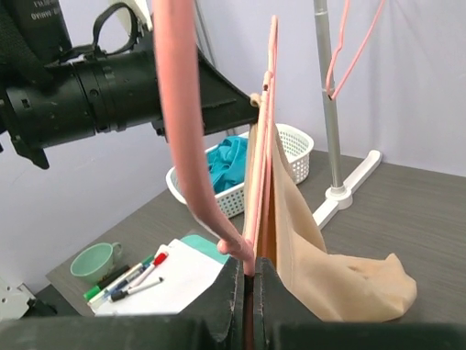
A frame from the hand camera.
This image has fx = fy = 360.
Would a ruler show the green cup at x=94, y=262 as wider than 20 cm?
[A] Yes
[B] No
B
